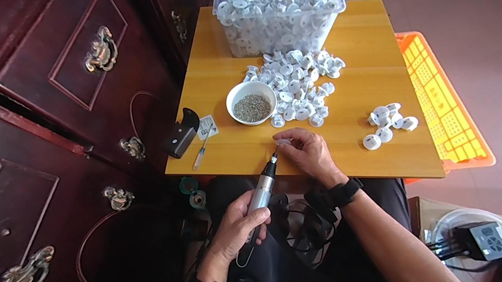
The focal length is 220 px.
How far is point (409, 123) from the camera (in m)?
0.486
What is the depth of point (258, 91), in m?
0.505
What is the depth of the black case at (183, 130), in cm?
50.9
